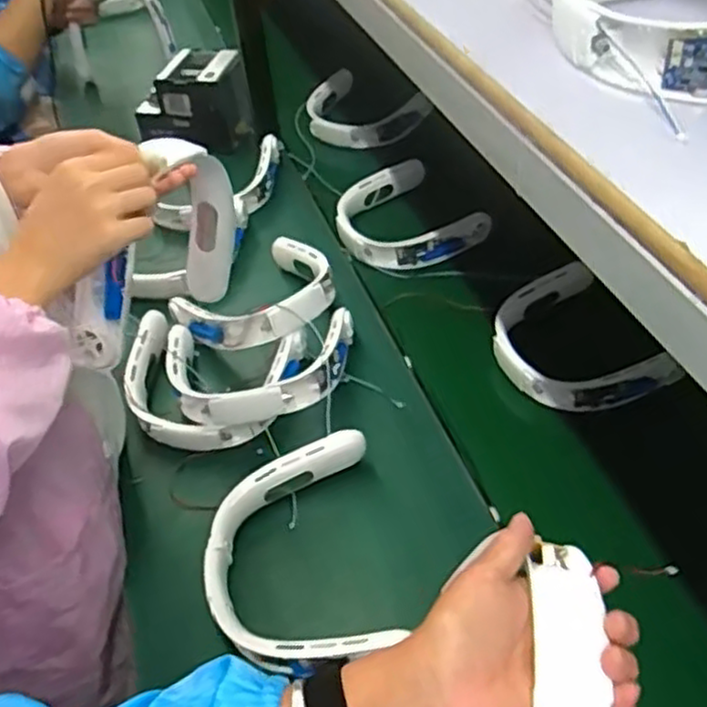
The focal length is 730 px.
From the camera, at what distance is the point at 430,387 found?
3.221 ft

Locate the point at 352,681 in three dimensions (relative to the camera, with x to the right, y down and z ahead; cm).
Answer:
(-0.1, 17.2, 38.2)

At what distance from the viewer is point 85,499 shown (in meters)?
0.69

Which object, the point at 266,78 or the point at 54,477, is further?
the point at 266,78

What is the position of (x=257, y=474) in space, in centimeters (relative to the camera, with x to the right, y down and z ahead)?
(-10.6, 13.3, 80.4)

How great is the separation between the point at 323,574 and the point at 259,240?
0.60m

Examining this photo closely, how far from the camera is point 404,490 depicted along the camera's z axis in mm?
837

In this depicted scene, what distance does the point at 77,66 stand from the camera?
157.9cm

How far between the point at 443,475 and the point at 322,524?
5.83 inches

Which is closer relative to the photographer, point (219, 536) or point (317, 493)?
point (219, 536)

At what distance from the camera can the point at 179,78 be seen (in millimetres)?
1262

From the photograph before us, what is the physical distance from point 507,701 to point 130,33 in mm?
1830

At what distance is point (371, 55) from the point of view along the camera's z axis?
1383mm

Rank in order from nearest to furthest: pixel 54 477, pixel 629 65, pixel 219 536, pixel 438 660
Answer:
1. pixel 438 660
2. pixel 629 65
3. pixel 54 477
4. pixel 219 536

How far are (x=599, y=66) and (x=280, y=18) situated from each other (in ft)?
3.03

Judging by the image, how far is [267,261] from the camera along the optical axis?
1.15 metres

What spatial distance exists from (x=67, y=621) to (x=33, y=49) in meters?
1.18

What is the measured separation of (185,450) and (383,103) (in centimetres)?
88.3

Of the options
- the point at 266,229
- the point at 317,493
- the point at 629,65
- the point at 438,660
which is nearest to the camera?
the point at 438,660

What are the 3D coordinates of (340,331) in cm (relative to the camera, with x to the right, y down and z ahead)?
(-1.7, -2.9, 94.5)

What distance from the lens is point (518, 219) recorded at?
110.3 centimetres

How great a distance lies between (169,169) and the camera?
0.64 m

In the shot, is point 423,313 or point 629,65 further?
point 423,313
